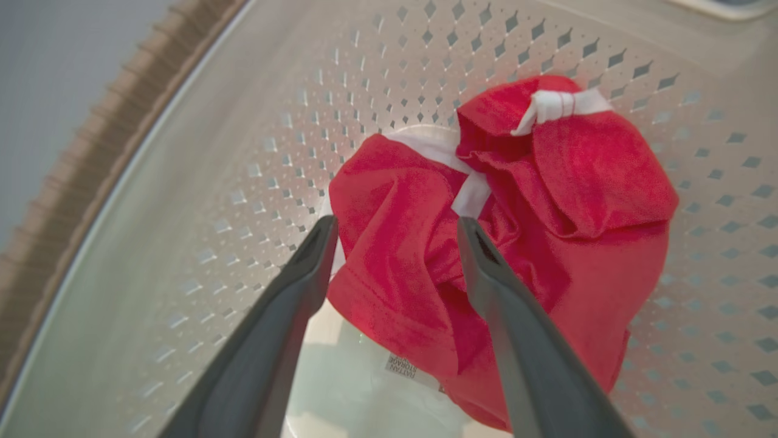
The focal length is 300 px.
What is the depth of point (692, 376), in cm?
13.5
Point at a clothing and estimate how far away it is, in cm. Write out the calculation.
Pixel: (547, 201)
Endpoints: (411, 363), (607, 108)
Size in pixels = sqrt((607 - 411)^2 + (363 - 108)^2) = 322 px
Physical size ≈ 16.7 cm
Distance from the camera = focal length * physical size / size in pixels = 300 * 16.7 / 322 = 15.6 cm
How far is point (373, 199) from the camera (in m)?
0.174
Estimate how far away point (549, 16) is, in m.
0.128
